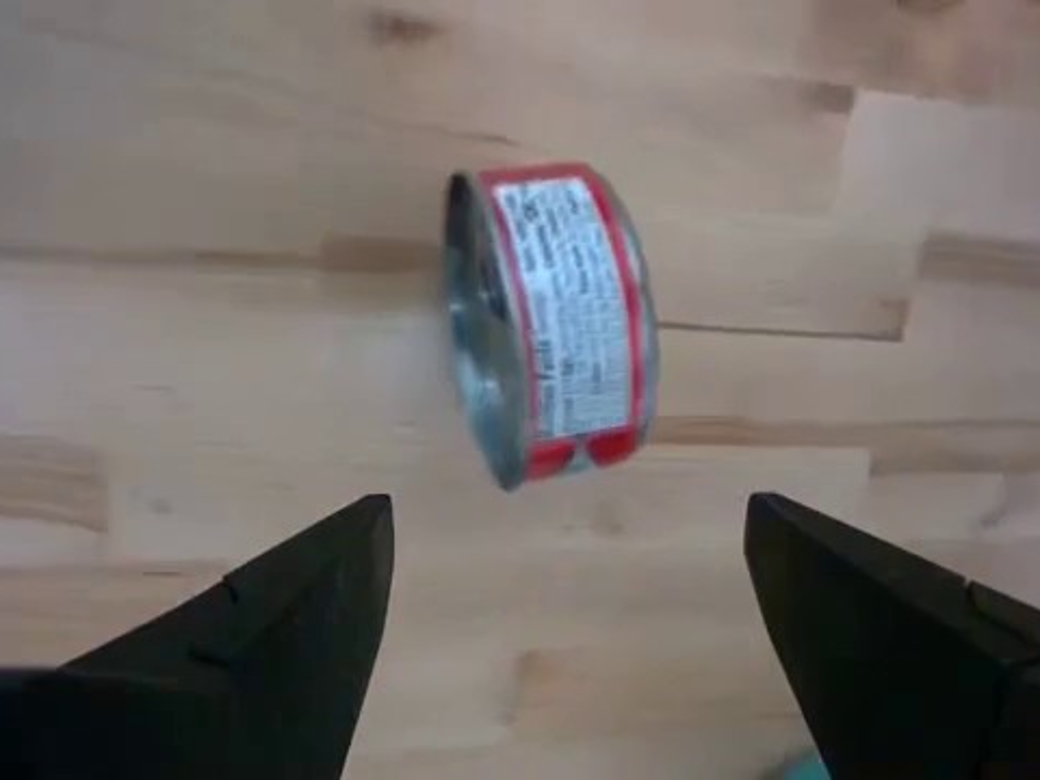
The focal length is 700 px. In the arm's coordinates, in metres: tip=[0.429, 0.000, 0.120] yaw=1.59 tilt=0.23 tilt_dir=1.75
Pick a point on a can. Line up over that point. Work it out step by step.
Can: pixel (553, 313)
Spot straight below the gripper: (499, 403)
Error right in the picture ≈ 0.010 m
Error up in the picture ≈ 0.023 m
Picture right, in the arm's axes = (cos(yaw), sin(yaw)) = (cos(1.59), sin(1.59)) = (-0.019, 1.000)
Picture up, in the arm's axes = (-sin(yaw), cos(yaw)) = (-1.000, -0.019)
Move = error right · picture right + error up · picture up = 0.010 · (-0.019, 1.000) + 0.023 · (-1.000, -0.019) = (-0.023, 0.010) m
Goal = tip + move = (0.429, 0.000) + (-0.023, 0.010) = (0.406, 0.010) m
Distance to move = √((-0.023)² + 0.010²) = 0.025 m
Lined up already (within 0.02 m)? 0.025 ≥ 0.02, so no
